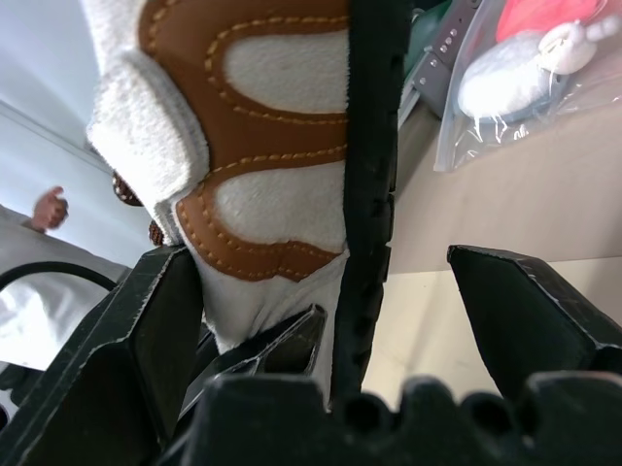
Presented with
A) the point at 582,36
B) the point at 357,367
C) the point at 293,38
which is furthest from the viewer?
the point at 582,36

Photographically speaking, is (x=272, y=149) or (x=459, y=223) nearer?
(x=272, y=149)

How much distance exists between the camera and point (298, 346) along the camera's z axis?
9.4cm

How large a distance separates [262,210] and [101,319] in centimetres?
3.4

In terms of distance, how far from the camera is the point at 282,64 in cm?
6.5

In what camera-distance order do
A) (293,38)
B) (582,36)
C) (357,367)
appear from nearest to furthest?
1. (293,38)
2. (357,367)
3. (582,36)

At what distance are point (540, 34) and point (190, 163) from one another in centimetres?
35.0

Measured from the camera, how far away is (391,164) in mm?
83

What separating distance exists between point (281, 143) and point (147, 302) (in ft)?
0.12

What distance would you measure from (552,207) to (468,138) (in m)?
0.12

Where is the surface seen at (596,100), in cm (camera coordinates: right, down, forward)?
(21.3, -9.7, 28.1)

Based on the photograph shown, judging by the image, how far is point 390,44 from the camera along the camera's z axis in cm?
6.9

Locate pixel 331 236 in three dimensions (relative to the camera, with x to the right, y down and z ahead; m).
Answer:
(0.006, 0.001, 0.087)

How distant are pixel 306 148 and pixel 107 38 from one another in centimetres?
3.8

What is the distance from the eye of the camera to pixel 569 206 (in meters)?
0.26

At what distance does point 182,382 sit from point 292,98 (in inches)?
2.22

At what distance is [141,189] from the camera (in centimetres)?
7.4

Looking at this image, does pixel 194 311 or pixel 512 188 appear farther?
pixel 512 188

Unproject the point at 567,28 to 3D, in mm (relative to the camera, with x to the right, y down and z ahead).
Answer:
(191, -149, 280)

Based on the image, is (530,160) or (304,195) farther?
(530,160)

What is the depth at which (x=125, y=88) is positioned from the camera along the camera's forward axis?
63 mm

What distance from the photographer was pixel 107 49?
6.2cm

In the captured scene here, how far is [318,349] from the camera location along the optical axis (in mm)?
102
